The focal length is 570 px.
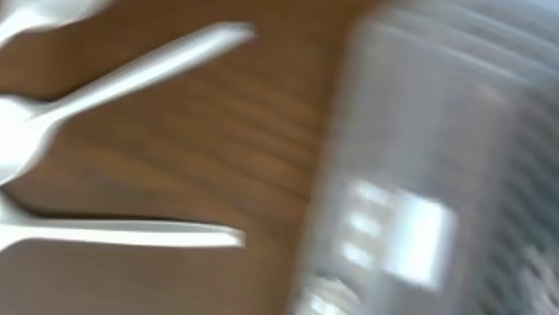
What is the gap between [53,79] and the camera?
259mm

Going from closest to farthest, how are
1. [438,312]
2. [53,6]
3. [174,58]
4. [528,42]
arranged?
[53,6], [174,58], [528,42], [438,312]

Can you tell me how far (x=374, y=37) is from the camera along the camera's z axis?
0.323m

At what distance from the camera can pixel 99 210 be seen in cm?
26.5

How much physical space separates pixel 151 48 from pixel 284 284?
0.139 m

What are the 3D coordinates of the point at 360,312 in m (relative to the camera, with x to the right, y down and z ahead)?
(0.042, 0.084, 0.312)

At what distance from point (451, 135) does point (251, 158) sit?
11.9 cm

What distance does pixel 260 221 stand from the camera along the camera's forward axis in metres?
0.295

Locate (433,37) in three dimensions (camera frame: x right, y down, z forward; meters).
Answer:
(0.080, -0.063, 0.318)

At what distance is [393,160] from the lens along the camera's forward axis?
1.063 ft

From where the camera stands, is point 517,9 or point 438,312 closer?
point 517,9

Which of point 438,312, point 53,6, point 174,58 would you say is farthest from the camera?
point 438,312

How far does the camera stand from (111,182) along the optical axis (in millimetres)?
267

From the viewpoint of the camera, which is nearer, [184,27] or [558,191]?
[184,27]

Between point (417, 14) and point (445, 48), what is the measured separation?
0.026 m

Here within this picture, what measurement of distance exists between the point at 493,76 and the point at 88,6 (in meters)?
0.226

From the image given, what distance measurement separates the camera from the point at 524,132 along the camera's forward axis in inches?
12.81

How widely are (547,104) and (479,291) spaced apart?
0.106 metres

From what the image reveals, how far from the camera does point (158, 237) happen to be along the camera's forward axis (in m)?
0.275

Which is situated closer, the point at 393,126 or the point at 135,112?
the point at 135,112

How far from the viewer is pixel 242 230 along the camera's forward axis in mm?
291

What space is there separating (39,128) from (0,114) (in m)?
0.018

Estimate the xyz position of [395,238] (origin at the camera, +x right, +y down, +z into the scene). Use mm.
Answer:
(62, 45, 322)
